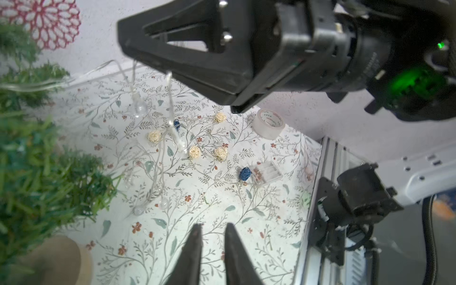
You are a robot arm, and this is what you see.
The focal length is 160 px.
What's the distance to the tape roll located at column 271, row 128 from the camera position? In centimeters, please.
Looks like 48.5 cm.

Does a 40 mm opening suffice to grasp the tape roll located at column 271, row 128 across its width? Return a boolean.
False

